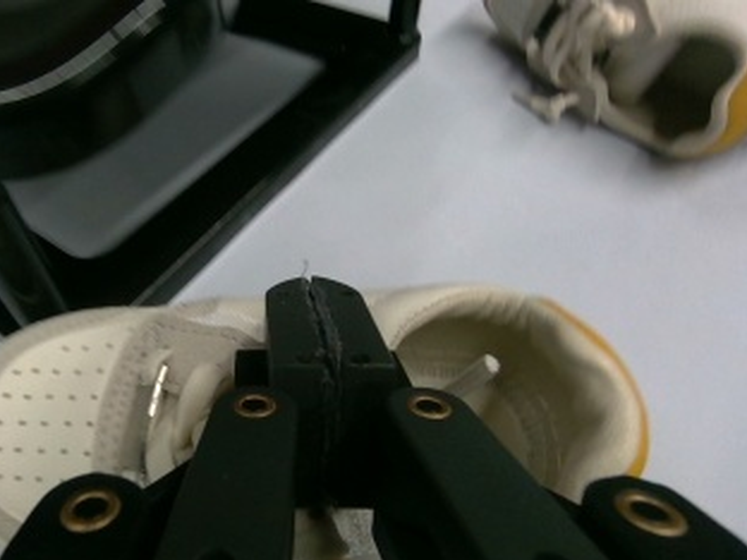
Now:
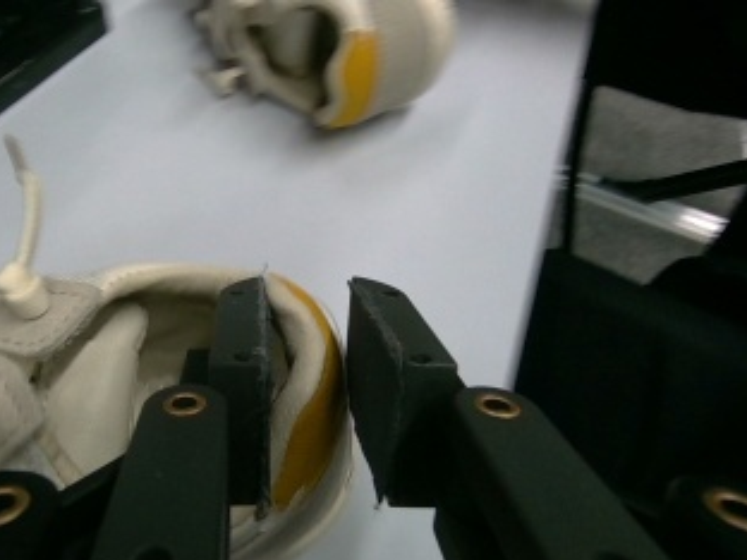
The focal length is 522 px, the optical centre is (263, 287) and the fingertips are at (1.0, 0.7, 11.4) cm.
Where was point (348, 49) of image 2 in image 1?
[740, 76]
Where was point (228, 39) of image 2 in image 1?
[570, 65]
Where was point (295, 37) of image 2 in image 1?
[649, 65]
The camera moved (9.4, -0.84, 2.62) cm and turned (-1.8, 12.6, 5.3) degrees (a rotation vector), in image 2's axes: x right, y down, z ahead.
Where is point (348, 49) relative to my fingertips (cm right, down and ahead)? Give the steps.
In image 1: (740, 76)
Lens distortion: small
Corrected for the turn = (740, 76) rotated by (1.8, -12.6, -5.3) degrees = (549, 57)
Shift in x = 549 - 348 = 201 px
Pixels from centre = 549 - 263 = 286 px
Depth = (focal length × move right - pixels from centre × move ahead) / shift = (522 × 9.4 - 286 × 2.62) / 201 = (4906.8 - 749.32) / 201 = 4157.48 / 201 = 20.7 cm
Right of the camera = (x - centre x) × depth / focal length = (348 - 263) × 20.7 / 522 = 3.4 cm
Down from the camera = (y - centre y) × depth / focal length = (49 - 287) × 20.7 / 522 = -9.4 cm
From the fingertips = (right, down, depth) - fingertips = (3.4, -9.4, 20.7) - (1.0, 0.7, 11.4) = (2.4, -10.1, 9.3) cm
Would closing now pinch that exact spot? no
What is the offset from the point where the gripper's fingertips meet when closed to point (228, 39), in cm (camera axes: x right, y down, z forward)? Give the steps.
In image 1: (570, 65)
Lens distortion: small
Corrected for the turn = (570, 65) rotated by (1.8, -12.6, -5.3) degrees = (414, 46)
Shift in x = 414 - 228 = 186 px
Pixels from centre = 414 - 263 = 151 px
Depth = (focal length × move right - pixels from centre × move ahead) / shift = (522 × 9.4 - 151 × 2.62) / 186 = (4906.8 - 395.62) / 186 = 4511.18 / 186 = 24.3 cm
Right of the camera = (x - centre x) × depth / focal length = (228 - 263) × 24.3 / 522 = -1.6 cm
Down from the camera = (y - centre y) × depth / focal length = (39 - 287) × 24.3 / 522 = -11.5 cm
From the fingertips = (right, down, depth) - fingertips = (-1.6, -11.5, 24.3) - (1.0, 0.7, 11.4) = (-2.6, -12.2, 12.9) cm
Would closing now pinch that exact spot? no
